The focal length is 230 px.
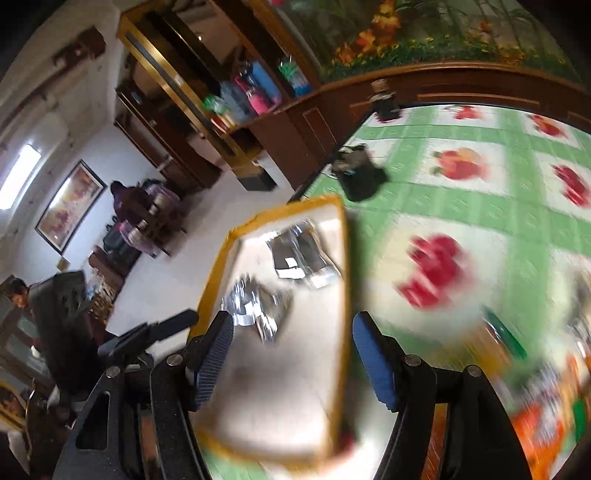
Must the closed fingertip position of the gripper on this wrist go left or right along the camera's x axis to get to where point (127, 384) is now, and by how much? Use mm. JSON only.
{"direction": "left", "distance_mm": 62}

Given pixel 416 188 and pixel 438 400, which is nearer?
pixel 438 400

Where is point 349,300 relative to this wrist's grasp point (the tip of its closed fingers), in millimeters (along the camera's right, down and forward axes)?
(53, 6, 76)

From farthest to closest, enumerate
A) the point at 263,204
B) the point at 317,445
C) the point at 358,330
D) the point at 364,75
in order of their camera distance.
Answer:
the point at 263,204, the point at 364,75, the point at 317,445, the point at 358,330

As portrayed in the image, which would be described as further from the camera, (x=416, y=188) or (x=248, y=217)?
(x=248, y=217)

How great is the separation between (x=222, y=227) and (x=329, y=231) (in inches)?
86.31

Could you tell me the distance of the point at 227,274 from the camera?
33.3 cm

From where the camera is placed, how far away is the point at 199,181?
3.433m

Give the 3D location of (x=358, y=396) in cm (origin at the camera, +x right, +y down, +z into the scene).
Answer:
(5.8, 12.3, 16.4)

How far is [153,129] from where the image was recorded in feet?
8.656

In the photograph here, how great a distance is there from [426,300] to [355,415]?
0.122m

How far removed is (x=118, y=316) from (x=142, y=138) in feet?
11.049

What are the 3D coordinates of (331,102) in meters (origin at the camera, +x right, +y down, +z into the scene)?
(0.237, -0.913, 1.126)

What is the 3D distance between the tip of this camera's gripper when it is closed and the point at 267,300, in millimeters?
128

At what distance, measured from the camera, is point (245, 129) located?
184.5cm

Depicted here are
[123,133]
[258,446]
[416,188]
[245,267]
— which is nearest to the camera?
[258,446]

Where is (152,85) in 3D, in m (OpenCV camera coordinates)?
(-2.330, -2.838, 2.437)

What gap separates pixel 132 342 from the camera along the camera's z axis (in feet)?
0.540

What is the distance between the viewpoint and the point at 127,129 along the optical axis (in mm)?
3092

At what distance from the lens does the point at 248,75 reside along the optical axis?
1.260 meters

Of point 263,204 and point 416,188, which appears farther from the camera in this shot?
point 263,204

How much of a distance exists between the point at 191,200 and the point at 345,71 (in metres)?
3.476

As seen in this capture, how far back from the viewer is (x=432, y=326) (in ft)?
0.541

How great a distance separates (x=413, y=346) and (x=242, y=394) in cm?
18.6

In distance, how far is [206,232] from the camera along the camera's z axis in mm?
2472

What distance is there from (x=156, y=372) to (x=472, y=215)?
0.300 metres

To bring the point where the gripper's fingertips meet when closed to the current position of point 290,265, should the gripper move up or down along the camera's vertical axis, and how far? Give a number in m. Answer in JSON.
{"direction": "up", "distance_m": 0.024}
